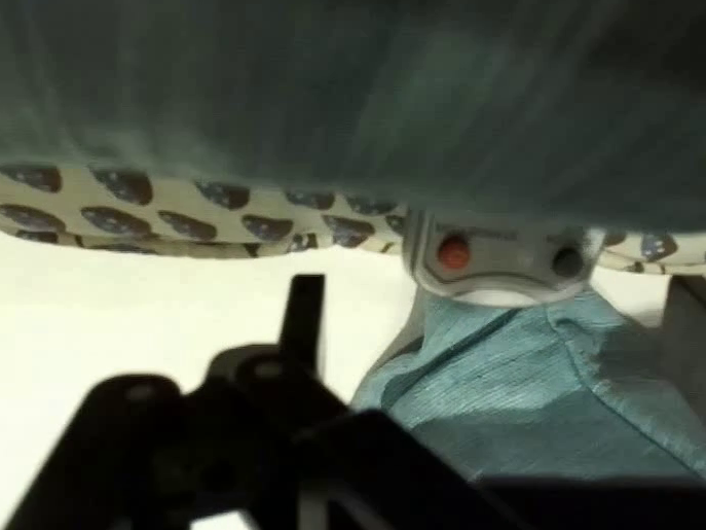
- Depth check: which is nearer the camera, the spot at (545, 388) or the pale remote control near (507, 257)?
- the pale remote control near (507, 257)
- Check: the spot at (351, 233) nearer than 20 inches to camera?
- yes
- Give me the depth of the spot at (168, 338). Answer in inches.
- 12.8 inches
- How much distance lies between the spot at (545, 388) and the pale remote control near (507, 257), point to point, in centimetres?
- 18.3 centimetres
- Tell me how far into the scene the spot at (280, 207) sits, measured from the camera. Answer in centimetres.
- 18.8 centimetres
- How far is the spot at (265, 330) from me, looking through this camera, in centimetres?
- 33.4 centimetres
